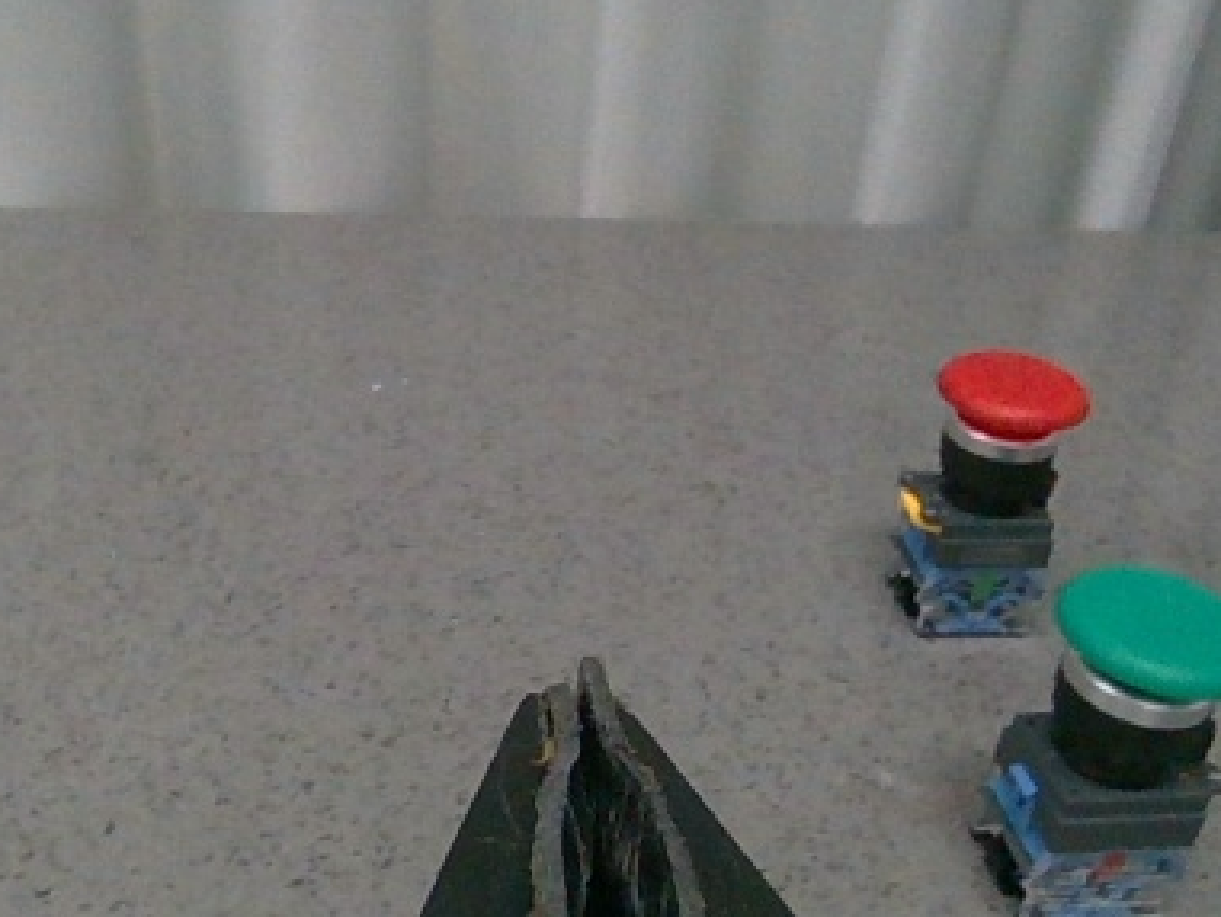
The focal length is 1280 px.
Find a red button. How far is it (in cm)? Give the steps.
Position in the image: (1004, 395)
Edges: (943, 395), (1088, 395)
Size in pixels = 1088 - 943 = 145 px
Physical size ≈ 3.6 cm
Distance = focal length · physical size / size in pixels = 1280 · 3.6 / 145 = 31.8 cm
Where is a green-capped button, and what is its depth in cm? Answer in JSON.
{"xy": [1148, 630], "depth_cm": 25.1}
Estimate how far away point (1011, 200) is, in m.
0.672
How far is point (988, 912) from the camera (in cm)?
28.2
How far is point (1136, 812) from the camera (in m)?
0.260
